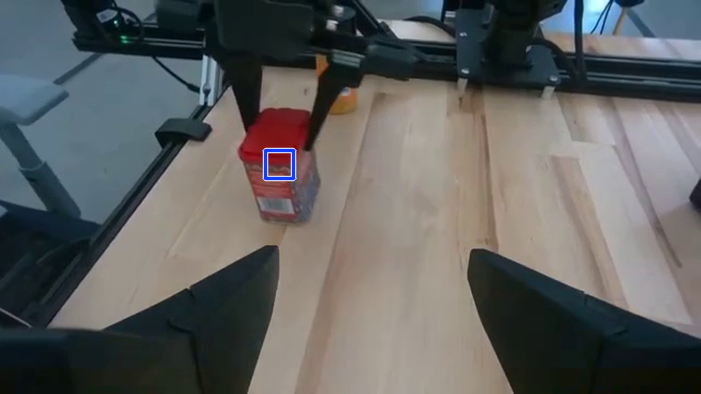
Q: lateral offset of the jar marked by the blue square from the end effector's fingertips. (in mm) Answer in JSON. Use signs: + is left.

{"left_mm": 62}

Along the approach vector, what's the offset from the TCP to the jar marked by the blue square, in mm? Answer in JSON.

{"answer_mm": 162}

